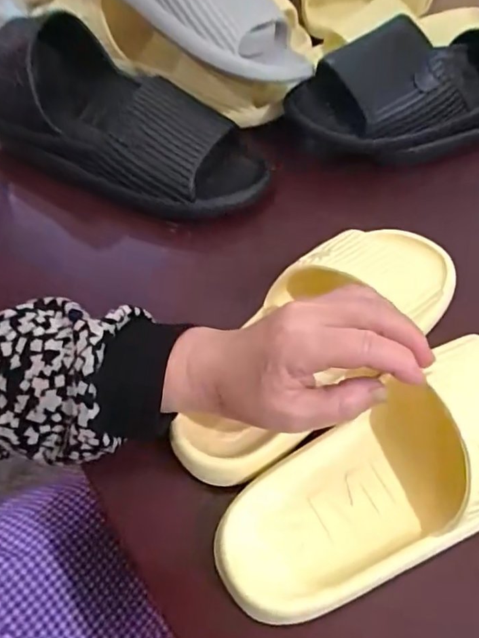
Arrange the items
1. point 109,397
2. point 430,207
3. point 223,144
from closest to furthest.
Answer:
point 109,397
point 223,144
point 430,207

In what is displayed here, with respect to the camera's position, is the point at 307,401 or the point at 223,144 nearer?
the point at 307,401

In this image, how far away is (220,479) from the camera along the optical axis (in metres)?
0.337

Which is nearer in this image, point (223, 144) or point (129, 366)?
point (129, 366)

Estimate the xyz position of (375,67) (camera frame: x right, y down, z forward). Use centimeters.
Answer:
(12.4, -23.0, 46.4)

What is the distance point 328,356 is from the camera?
277 millimetres

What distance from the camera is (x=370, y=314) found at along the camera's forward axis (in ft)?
0.942

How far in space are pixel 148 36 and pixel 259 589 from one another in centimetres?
52.8

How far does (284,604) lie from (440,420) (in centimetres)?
14.9

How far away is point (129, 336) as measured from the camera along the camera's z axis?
1.225 ft

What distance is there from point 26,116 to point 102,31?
128mm

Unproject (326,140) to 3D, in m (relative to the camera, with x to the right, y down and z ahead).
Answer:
(0.085, -0.173, 0.502)

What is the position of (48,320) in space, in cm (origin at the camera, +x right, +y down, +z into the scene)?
(-12.5, 0.0, 36.8)

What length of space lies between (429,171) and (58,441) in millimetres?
431

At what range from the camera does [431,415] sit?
13.73 inches

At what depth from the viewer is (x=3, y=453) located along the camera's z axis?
0.384m

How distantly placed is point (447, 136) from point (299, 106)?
0.150m

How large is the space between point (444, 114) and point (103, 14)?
35.4cm

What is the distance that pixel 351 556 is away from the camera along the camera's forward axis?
30.8cm

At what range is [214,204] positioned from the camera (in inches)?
18.48

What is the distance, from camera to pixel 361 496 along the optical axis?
0.326 meters

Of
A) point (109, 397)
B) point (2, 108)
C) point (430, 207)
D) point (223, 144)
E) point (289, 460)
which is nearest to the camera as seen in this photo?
point (289, 460)

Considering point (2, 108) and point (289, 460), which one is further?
point (2, 108)
